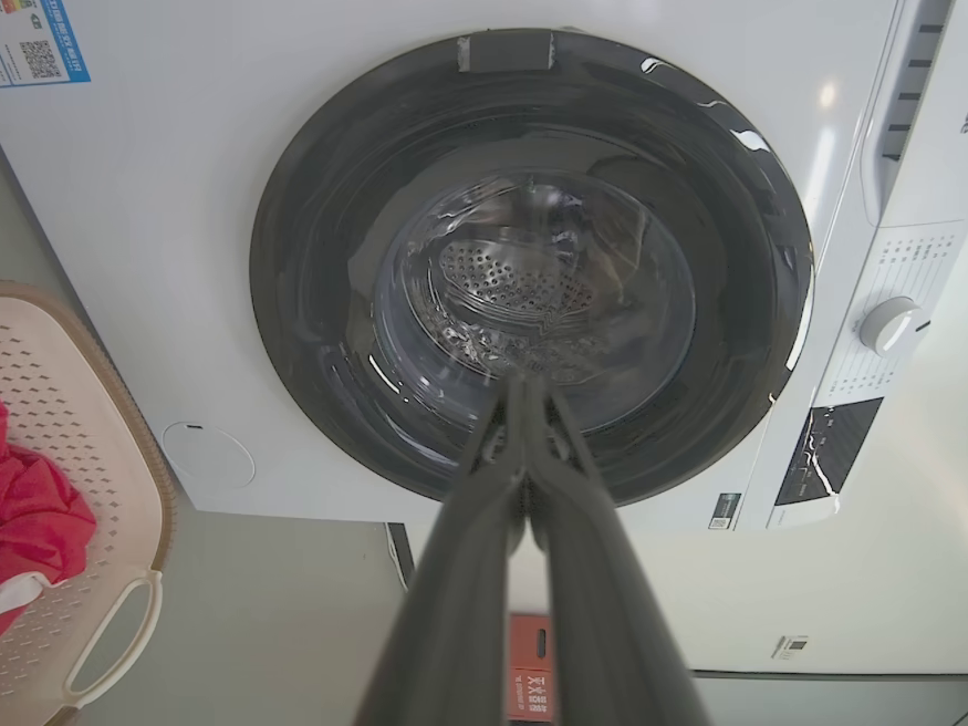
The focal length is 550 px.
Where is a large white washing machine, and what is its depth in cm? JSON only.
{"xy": [417, 163], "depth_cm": 45.6}
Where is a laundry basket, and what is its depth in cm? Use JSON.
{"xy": [14, 334], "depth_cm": 41.1}
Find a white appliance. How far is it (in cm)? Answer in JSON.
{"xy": [855, 35], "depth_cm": 42.4}
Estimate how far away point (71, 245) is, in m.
0.526
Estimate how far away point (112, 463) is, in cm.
48.6
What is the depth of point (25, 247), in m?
0.522
